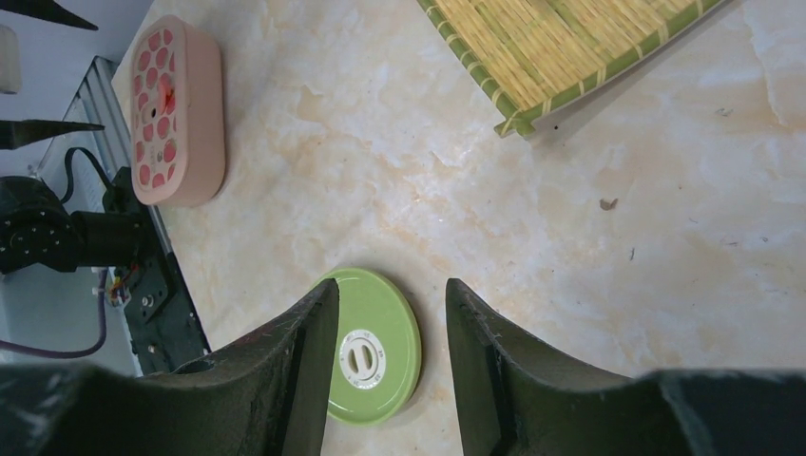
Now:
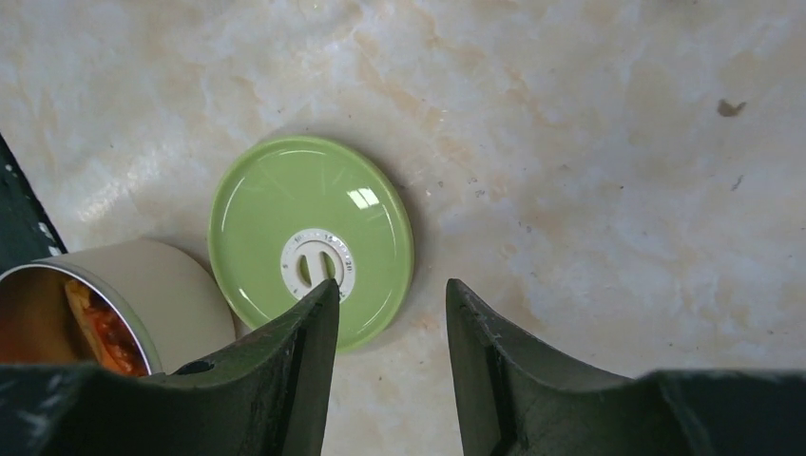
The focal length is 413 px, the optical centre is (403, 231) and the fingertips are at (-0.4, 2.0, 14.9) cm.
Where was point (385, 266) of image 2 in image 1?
[402, 350]
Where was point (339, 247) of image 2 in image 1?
[374, 340]
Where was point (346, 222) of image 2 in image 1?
[376, 322]
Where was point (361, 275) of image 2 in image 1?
[388, 360]
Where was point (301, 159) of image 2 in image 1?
[347, 283]
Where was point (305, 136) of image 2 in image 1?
[348, 268]
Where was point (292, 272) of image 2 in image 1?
[346, 363]
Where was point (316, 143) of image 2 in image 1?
[353, 272]
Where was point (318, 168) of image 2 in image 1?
[357, 288]
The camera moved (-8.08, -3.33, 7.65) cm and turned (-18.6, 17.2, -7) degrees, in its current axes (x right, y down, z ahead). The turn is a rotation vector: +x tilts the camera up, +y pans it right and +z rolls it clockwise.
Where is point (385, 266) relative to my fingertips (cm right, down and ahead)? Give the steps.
Same point in image 1: (402, 350)
Lens distortion: small
Without the rotation = (402, 350) rotated by (18.6, -17.2, 7) degrees = (269, 206)
Shift in x = 269 - 385 = -116 px
Pixels from centre = 269 - 403 = -134 px
Depth = (focal length * move right - pixels from centre * move ahead) / shift = (413 * (-8.08) - (-134) * 7.65) / (-116) = (-3337.04 - (-1025.1)) / (-116) = -2311.94 / (-116) = 19.9 cm
Right of the camera = (x - centre x) * depth / focal length = (385 - 403) * 19.9 / 413 = -0.9 cm
Down from the camera = (y - centre y) * depth / focal length = (266 - 231) * 19.9 / 413 = 1.7 cm
Offset = (right, down, depth) - fingertips = (-0.9, 1.7, 19.9) - (-0.4, 2.0, 14.9) = (-0.5, -0.3, 5.0) cm
Between the fingers? no
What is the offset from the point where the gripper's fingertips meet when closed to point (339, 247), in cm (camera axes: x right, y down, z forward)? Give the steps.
Same point in image 1: (374, 340)
Lens distortion: small
Without the rotation = (374, 340) rotated by (18.6, -17.2, 7) degrees = (239, 193)
Shift in x = 239 - 339 = -100 px
Pixels from centre = 239 - 403 = -164 px
Depth = (focal length * move right - pixels from centre * move ahead) / shift = (413 * (-8.08) - (-164) * 7.65) / (-100) = (-3337.04 - (-1254.6)) / (-100) = -2082.44 / (-100) = 20.8 cm
Right of the camera = (x - centre x) * depth / focal length = (339 - 403) * 20.8 / 413 = -3.2 cm
Down from the camera = (y - centre y) * depth / focal length = (247 - 231) * 20.8 / 413 = 0.8 cm
Offset = (right, down, depth) - fingertips = (-3.2, 0.8, 20.8) - (-0.4, 2.0, 14.9) = (-2.8, -1.2, 5.9) cm
Between the fingers? no
